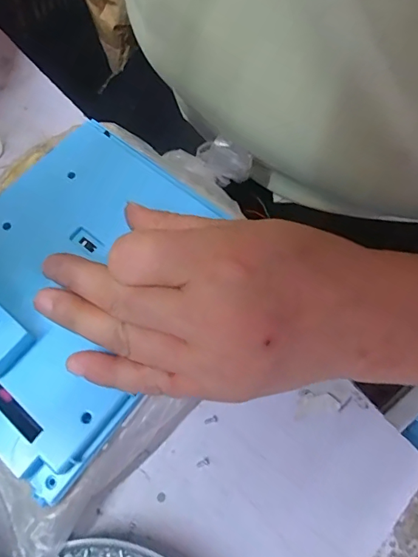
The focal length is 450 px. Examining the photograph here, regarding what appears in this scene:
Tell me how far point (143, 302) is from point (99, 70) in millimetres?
989

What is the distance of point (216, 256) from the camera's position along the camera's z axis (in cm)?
16.8

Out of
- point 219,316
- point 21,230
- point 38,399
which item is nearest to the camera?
point 219,316

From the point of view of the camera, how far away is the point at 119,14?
57.9 cm

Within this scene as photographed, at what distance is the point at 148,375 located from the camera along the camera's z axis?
0.624ft

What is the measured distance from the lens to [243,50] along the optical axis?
0.20 m

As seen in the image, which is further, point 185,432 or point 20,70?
point 20,70

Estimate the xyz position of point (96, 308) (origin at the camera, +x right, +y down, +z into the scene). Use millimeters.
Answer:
(-49, 12, 190)

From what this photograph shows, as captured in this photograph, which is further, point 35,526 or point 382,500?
point 382,500

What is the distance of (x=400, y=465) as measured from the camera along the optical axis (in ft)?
0.88

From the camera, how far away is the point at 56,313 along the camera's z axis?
0.20 metres

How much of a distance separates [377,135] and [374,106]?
16 millimetres

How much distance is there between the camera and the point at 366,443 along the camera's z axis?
10.53 inches

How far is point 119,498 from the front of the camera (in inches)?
9.51

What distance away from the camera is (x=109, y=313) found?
18.6 centimetres

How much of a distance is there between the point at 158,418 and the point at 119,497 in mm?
50

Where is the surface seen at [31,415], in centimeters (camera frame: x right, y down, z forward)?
(-7.8, 5.8, 19.4)

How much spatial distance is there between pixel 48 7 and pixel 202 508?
1.00 metres

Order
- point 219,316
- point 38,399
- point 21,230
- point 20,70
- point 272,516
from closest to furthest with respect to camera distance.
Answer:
point 219,316, point 38,399, point 21,230, point 272,516, point 20,70

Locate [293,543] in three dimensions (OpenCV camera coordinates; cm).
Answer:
(3.8, 12.8, 24.7)

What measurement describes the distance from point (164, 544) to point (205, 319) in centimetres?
13.3

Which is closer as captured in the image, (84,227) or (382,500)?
(84,227)

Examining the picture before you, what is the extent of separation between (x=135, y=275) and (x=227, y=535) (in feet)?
0.49
